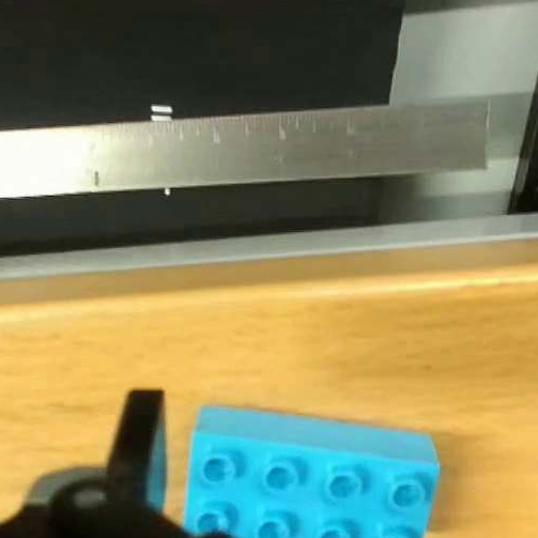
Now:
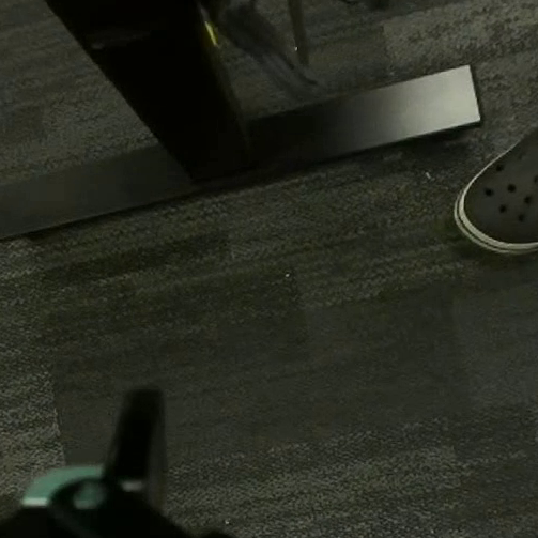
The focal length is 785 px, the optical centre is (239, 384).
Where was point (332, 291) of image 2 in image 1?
out of view
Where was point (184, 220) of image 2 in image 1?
out of view
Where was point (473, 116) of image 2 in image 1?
out of view
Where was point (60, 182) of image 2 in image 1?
out of view
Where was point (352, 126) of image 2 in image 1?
out of view
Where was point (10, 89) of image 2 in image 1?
out of view
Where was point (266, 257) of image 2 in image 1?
out of view
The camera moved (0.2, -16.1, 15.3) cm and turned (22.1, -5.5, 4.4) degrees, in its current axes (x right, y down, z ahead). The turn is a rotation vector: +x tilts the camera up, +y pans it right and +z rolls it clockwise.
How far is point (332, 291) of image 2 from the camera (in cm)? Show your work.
In image 1: out of view, so can't triangulate
Depth ≈ 104.8 cm
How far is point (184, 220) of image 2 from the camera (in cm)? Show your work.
In image 1: out of view, so can't triangulate
Depth ≈ 107.8 cm
